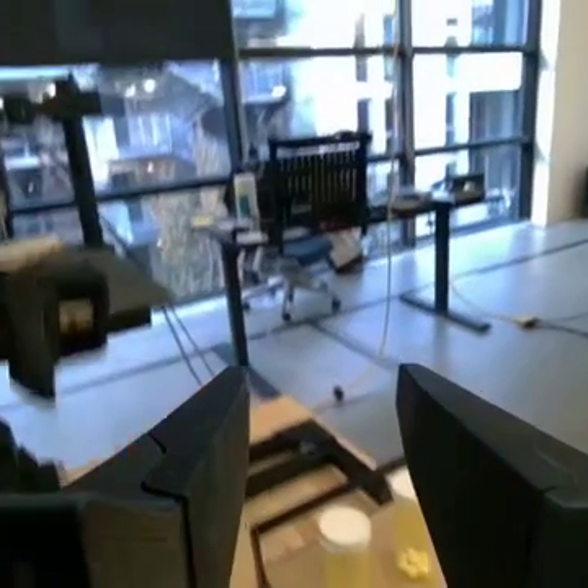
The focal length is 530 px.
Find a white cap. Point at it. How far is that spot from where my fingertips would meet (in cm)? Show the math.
Where the fingertips would meet: pixel (332, 384), depth ≈ 10.9 cm
White cap: pixel (345, 528), depth ≈ 27.3 cm
Ahead = object depth − fingertip depth = 27.3 − 10.9 = 16.4 cm
Right of the fingertips ≈ 2.3 cm
Down from the fingertips ≈ 10.3 cm
Total distance = √(ahead² + right² + down²) = √(16.4² + 2.3² + 10.3²) = 19.5 cm
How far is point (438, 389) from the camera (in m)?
0.091
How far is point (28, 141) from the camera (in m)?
3.141
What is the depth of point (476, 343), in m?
2.863
